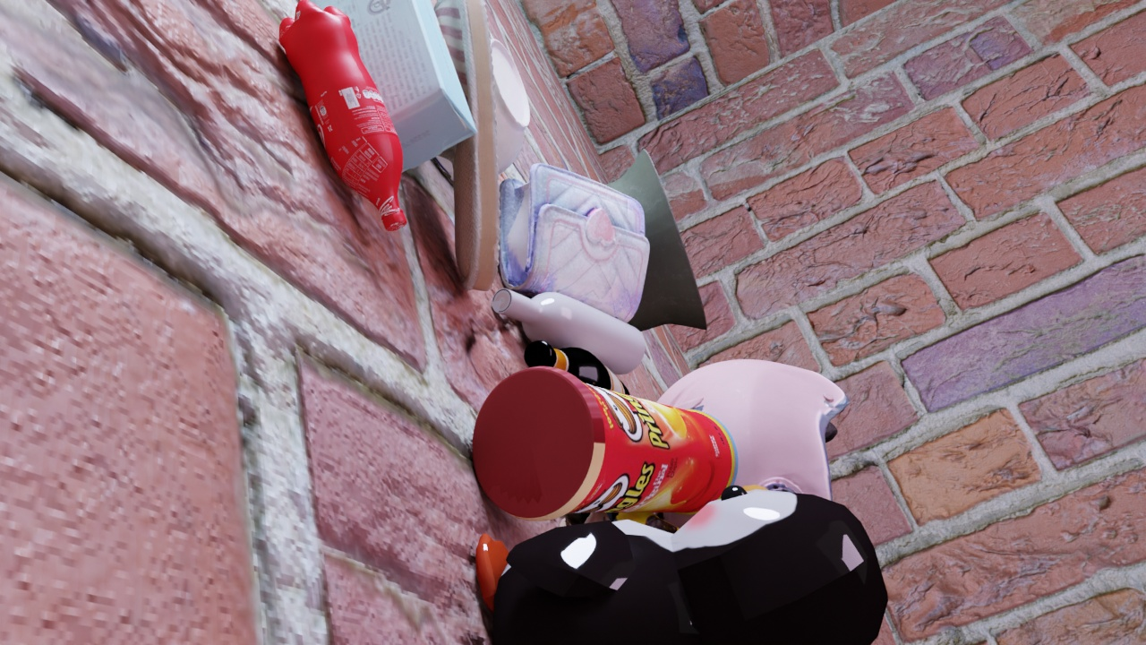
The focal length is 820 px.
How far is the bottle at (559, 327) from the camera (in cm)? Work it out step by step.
Edges: (493, 297), (644, 356)
Real size across the line of sight ≈ 14.8 cm
Size in pixels = √((644 - 493)² + (356 - 297)²) = 162 px
Distance from the camera = focal length · real size / size in pixels = 820 · 14.8 / 162 = 74.9 cm
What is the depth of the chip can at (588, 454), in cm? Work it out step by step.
Edges: (479, 410), (730, 484)
Real size across the line of sight ≈ 17.4 cm
Size in pixels = √((730 - 479)² + (484 - 410)²) = 262 px
Distance from the camera = focal length · real size / size in pixels = 820 · 17.4 / 262 = 54.5 cm
